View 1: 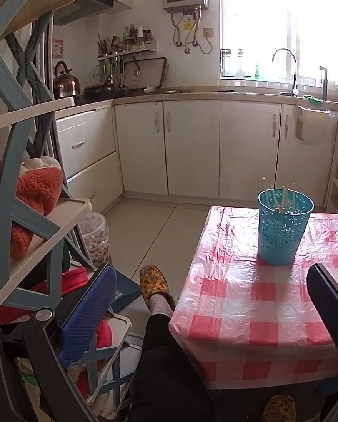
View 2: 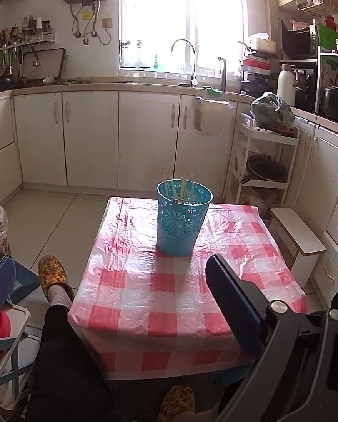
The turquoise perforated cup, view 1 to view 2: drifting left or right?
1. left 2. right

1.

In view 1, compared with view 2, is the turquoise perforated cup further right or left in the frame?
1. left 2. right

2.

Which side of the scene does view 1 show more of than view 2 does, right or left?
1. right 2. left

2.

